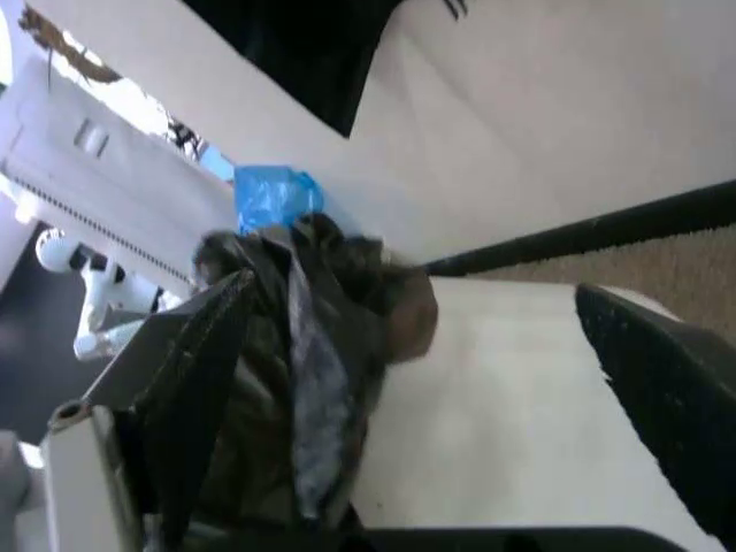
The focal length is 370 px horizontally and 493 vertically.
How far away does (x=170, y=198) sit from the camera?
1289mm

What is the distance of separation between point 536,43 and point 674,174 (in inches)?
8.06

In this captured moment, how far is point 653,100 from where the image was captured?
1.187ft

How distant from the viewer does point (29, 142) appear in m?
1.127

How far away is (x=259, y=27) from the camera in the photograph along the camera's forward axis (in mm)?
337

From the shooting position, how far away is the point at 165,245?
4.143 feet

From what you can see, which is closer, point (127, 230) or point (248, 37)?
point (248, 37)

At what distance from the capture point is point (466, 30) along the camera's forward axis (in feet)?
1.255

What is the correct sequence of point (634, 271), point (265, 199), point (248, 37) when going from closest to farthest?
point (248, 37), point (634, 271), point (265, 199)

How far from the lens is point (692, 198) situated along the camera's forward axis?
1.391 ft

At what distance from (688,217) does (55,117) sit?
158.7cm

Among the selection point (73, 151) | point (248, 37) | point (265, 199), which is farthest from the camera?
point (73, 151)

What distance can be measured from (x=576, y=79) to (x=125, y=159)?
134.9 cm

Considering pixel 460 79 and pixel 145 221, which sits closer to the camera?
pixel 460 79

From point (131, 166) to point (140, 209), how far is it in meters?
0.118

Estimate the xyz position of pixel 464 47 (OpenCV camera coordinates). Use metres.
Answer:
(0.108, -0.189, 0.399)

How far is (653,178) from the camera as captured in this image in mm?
428

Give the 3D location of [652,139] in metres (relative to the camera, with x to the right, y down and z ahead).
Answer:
(0.309, -0.113, 0.393)

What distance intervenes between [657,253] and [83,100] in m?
1.558

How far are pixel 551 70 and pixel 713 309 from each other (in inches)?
10.92

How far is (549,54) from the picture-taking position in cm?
36.8

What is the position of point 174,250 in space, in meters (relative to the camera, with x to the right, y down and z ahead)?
(-0.652, -0.079, 1.274)

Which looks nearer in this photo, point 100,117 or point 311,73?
point 311,73
